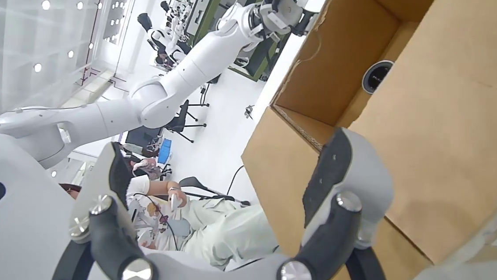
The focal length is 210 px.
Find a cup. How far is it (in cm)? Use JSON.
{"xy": [377, 75], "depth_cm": 30.2}
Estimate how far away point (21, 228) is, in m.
0.239
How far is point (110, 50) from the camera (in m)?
5.404
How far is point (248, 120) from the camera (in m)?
2.199
